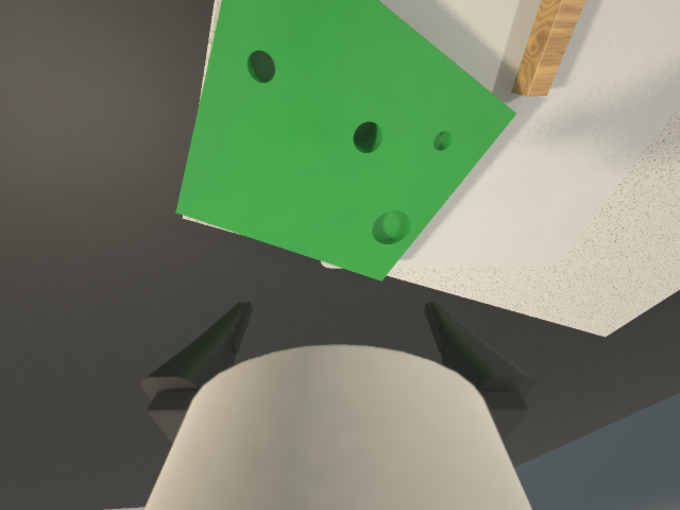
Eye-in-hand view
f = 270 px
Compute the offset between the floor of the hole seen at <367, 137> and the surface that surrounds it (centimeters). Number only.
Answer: 3.2
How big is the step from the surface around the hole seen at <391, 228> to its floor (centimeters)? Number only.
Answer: 0.9
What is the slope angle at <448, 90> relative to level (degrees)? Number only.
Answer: 0
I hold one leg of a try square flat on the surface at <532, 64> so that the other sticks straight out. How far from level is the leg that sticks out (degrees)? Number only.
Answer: 1
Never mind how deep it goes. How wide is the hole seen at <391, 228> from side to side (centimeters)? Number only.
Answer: 3.9
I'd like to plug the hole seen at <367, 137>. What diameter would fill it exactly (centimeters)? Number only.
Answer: 2.3
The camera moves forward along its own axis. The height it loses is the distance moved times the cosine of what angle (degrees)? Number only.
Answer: 39
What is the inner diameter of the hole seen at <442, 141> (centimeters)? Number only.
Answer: 1.5
